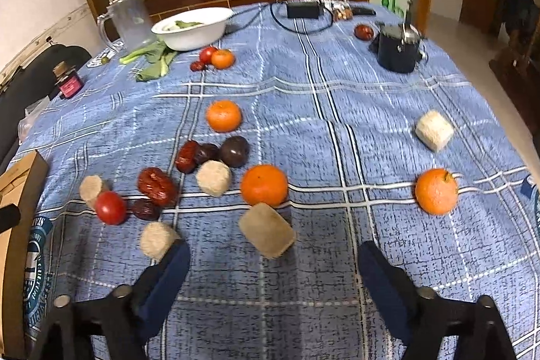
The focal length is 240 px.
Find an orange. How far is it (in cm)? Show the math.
Location: (264, 183)
Edges: (240, 183), (288, 187)
Size in the image = sqrt((288 - 240)^2 + (187 - 183)^2) = 48 px
True size ≈ 3.4 cm
Depth = focal length * true size / size in the image = 240 * 3.4 / 48 = 17.0 cm
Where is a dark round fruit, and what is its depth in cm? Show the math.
Location: (234, 149)
Edges: (234, 136), (234, 167)
Size in the image = 167 - 136 = 31 px
True size ≈ 2.6 cm
Depth = focal length * true size / size in the image = 240 * 2.6 / 31 = 20.1 cm
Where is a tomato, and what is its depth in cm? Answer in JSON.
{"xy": [109, 207], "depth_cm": 16.8}
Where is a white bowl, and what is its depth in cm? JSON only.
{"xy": [193, 37], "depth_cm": 33.2}
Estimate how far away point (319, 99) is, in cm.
24.6
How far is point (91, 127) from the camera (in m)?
0.28
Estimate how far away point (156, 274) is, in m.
0.08
